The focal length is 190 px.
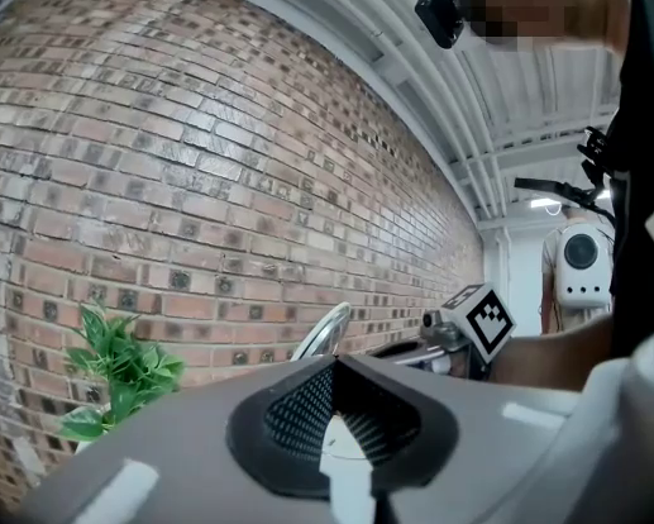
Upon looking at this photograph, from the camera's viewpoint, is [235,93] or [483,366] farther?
[235,93]

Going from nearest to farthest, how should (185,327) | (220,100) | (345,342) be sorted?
1. (185,327)
2. (220,100)
3. (345,342)

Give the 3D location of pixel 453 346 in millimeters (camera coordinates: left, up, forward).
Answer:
(-133, -90, 172)

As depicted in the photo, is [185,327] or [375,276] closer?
[185,327]

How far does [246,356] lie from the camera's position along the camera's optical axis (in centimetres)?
46.8

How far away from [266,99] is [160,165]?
41.8 centimetres

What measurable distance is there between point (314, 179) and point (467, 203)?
2626 millimetres

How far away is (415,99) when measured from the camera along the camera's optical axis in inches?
55.80

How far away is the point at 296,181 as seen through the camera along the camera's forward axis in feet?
1.933

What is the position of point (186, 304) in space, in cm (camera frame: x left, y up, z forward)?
(33.1, -10.2, 38.8)

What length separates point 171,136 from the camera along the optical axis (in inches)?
13.89

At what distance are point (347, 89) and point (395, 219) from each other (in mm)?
746

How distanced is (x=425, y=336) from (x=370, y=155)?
0.890 meters

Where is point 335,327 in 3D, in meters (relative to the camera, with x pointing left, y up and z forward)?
(-0.009, -0.070, 0.199)

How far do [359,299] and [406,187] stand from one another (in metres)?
0.766

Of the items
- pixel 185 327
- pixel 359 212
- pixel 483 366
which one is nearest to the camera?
pixel 483 366

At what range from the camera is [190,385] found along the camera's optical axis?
1.215ft

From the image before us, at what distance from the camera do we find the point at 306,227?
608 mm

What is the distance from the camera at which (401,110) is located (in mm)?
1147

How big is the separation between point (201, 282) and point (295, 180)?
414 millimetres

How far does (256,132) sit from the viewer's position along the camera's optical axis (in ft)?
1.641

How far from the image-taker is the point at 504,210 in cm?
218.5

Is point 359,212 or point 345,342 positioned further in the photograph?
point 359,212
